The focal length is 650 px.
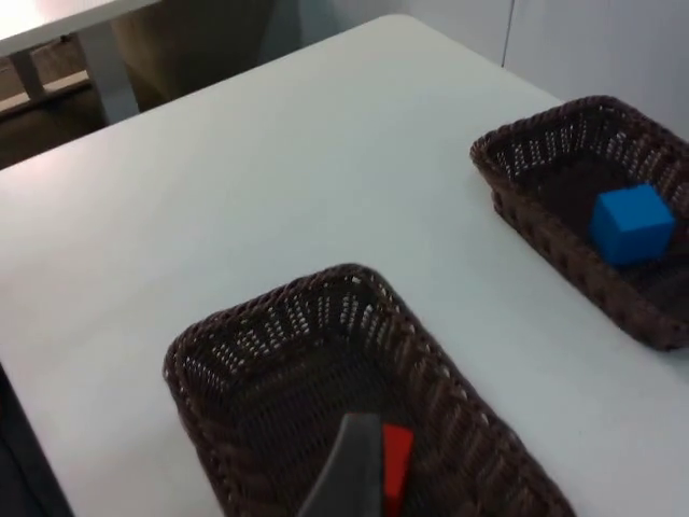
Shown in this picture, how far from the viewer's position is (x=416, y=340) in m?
0.51

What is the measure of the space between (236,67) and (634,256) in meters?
1.22

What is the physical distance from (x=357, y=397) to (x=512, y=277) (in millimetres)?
205

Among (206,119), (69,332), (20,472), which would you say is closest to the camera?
(69,332)

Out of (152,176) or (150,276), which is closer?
(150,276)

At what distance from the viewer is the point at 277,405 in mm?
533

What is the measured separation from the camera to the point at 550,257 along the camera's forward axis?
62.7cm

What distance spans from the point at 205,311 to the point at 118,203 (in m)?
0.19

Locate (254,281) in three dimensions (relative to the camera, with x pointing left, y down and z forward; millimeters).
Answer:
(86, 4, 638)

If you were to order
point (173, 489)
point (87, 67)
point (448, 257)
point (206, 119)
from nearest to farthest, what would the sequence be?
point (173, 489)
point (448, 257)
point (206, 119)
point (87, 67)

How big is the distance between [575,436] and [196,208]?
439 mm

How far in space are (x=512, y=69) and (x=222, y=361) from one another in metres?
0.57

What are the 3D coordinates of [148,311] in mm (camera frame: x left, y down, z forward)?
(183, 32, 616)

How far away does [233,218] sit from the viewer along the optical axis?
2.293ft

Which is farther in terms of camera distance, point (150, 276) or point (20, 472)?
point (20, 472)

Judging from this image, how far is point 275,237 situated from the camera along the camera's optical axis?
67.8 cm

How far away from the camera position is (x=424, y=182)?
0.73m

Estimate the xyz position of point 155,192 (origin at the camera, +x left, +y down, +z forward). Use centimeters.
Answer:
(20.8, -9.4, 73.0)

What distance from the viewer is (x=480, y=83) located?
85.8 centimetres

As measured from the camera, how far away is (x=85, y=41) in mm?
1085

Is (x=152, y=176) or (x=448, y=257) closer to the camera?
(x=448, y=257)

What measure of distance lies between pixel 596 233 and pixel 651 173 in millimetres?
112

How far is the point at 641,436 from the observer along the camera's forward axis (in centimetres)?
51.7
